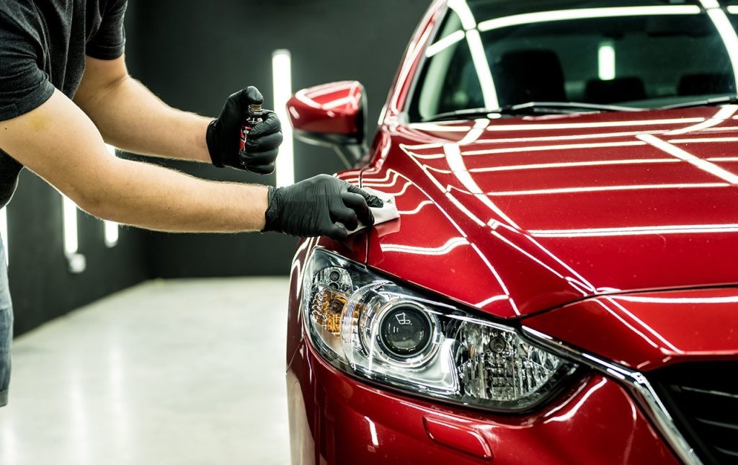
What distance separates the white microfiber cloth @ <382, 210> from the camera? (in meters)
2.35
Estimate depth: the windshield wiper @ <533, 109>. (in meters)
3.11
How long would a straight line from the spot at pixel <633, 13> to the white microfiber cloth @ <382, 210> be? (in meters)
1.46
